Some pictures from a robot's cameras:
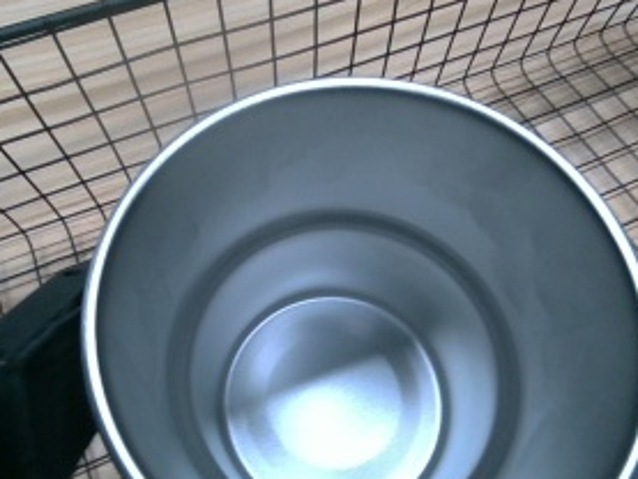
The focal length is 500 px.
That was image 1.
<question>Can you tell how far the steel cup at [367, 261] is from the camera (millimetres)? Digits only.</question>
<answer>134</answer>
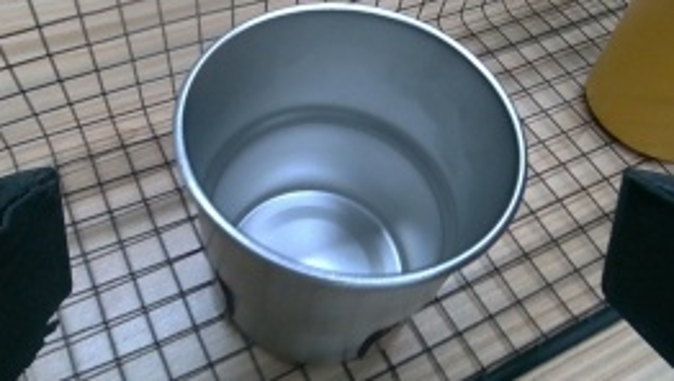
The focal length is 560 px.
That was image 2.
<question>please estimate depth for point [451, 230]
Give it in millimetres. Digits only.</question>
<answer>165</answer>
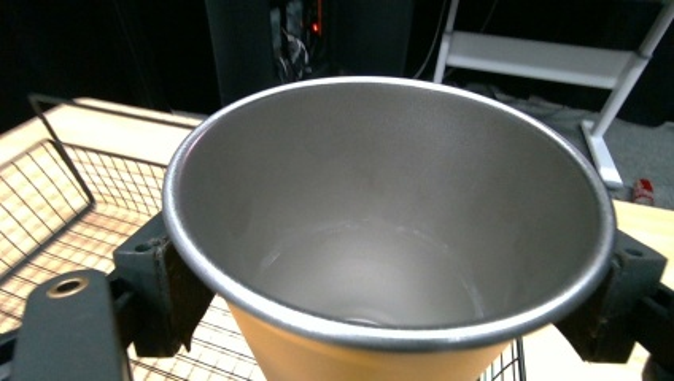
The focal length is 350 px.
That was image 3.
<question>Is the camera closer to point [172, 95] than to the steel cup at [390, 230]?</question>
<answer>No</answer>
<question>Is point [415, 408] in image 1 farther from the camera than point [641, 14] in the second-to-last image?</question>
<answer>No</answer>
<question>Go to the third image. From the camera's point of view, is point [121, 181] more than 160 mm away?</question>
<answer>Yes</answer>
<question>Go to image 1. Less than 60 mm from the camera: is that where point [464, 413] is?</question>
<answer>No</answer>
